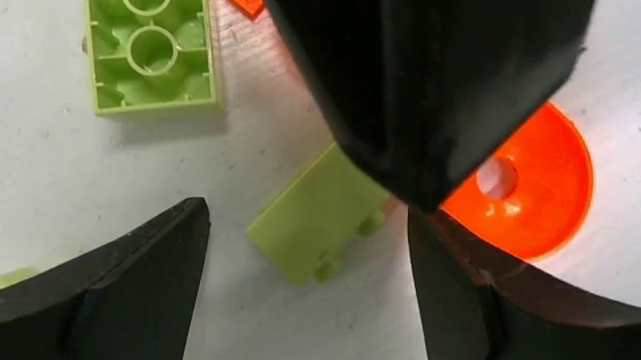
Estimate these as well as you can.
Input: gap between jaw tips and the orange disc? Answer in a sentence.
Output: Right now, the orange disc is 2.4 inches from the gripper tips.
